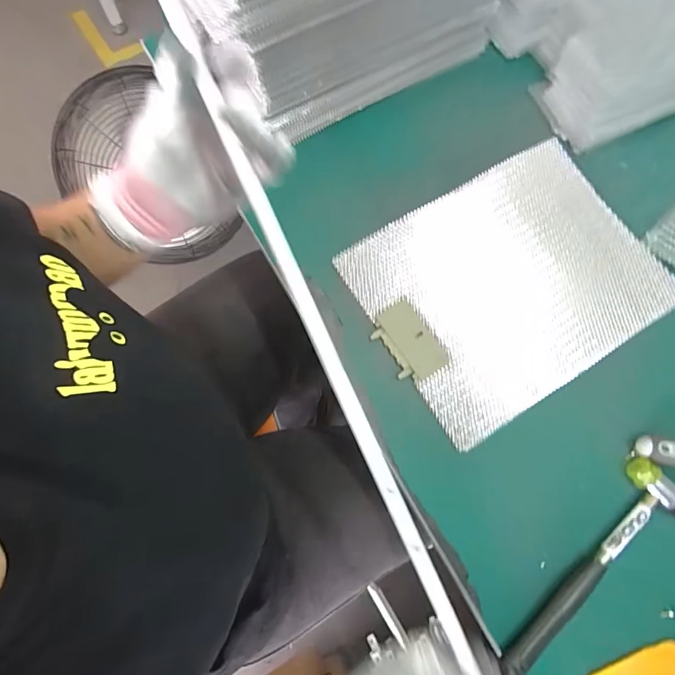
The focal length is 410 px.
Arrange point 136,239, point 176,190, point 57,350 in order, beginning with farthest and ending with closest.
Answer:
1. point 136,239
2. point 176,190
3. point 57,350

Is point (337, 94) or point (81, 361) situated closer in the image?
point (81, 361)

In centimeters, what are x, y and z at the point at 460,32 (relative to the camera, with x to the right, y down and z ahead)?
(15.6, -39.1, 53.7)

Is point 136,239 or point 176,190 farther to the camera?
point 136,239

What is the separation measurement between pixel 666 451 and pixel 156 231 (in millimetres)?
519

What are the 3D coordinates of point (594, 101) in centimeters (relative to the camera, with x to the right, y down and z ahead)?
(31.1, -28.6, 51.2)

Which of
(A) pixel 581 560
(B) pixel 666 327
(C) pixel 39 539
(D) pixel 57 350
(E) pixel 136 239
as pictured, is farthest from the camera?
(B) pixel 666 327

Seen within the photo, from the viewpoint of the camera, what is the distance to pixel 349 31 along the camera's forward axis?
43.9 centimetres

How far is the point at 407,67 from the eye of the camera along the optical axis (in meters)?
0.535

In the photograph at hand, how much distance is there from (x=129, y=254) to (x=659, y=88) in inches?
23.98

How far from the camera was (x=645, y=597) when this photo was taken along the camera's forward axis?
41.3 centimetres

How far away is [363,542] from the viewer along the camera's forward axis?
50.8 cm

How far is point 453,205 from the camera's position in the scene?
1.615ft

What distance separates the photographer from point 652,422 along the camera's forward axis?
0.451m

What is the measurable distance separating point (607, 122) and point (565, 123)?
0.155 ft

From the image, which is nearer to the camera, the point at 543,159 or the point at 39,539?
the point at 39,539

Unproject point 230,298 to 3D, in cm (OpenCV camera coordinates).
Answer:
(-16.2, -5.9, 62.1)

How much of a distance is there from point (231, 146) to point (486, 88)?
0.452m

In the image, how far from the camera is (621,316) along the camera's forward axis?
47.6 centimetres

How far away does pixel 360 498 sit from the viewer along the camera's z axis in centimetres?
51.1

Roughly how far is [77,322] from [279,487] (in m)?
0.326

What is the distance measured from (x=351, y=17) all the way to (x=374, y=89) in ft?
0.360

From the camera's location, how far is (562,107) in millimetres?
536
